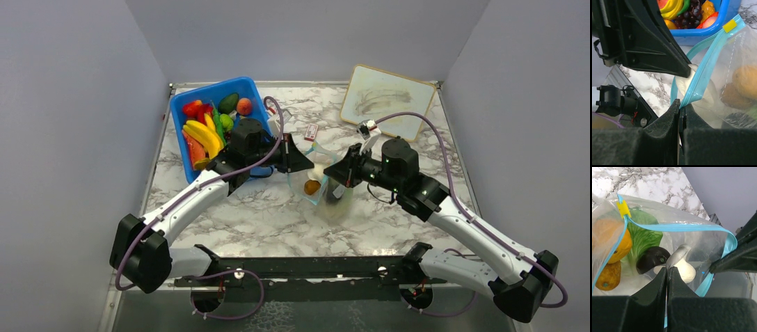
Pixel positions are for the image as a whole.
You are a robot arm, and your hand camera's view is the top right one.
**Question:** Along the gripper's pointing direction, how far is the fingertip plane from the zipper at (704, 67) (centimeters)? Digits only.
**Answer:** 1.9

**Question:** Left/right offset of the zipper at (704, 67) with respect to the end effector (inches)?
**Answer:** 0.8 to the right

